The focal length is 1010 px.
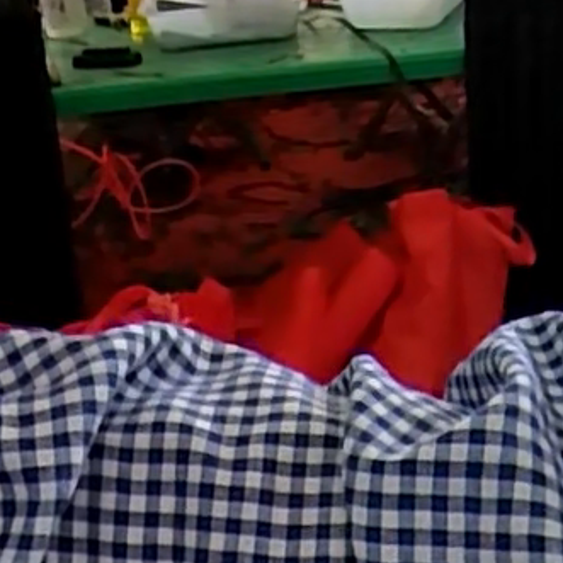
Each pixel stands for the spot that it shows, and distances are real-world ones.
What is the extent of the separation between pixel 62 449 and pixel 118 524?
25 millimetres

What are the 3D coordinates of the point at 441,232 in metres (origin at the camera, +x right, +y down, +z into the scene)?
(0.215, -0.067, 1.349)

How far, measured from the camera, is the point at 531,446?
23.5 centimetres

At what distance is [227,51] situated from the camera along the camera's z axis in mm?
1565

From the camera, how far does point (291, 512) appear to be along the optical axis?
249 mm

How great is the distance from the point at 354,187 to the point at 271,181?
0.645 ft

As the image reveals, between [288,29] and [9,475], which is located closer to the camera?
[9,475]

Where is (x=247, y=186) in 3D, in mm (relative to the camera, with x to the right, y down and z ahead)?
(-78, -221, 2353)

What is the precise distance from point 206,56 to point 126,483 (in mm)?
1391

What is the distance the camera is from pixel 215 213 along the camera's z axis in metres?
2.35

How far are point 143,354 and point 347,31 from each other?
1421mm

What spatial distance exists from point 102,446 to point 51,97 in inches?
51.57

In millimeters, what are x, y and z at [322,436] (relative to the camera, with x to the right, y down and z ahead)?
(11, 40, 259)

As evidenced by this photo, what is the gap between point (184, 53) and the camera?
1.60m

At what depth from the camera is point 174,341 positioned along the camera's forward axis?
0.30 meters

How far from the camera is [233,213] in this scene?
231.8cm

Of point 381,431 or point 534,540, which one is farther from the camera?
point 381,431

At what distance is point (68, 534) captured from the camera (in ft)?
0.84

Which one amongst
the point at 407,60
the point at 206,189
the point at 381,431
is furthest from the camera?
the point at 206,189

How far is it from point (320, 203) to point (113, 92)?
79.1 centimetres

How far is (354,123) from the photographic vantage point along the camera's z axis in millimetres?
2547

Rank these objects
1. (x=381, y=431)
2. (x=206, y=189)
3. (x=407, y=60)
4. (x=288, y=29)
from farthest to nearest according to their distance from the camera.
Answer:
1. (x=206, y=189)
2. (x=288, y=29)
3. (x=407, y=60)
4. (x=381, y=431)

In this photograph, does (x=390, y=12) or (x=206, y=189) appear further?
(x=206, y=189)
